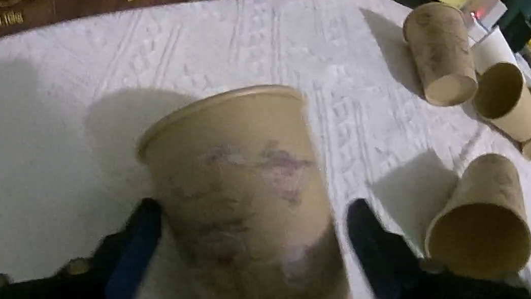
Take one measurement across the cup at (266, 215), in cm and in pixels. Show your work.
Real size ≈ 5.8 cm
Edge pixels: (174, 245), (329, 195)
Size in pixels = √((329 - 174)² + (245 - 195)²) = 163 px
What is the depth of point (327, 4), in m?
0.30
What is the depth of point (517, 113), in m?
0.24
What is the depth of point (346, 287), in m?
0.10
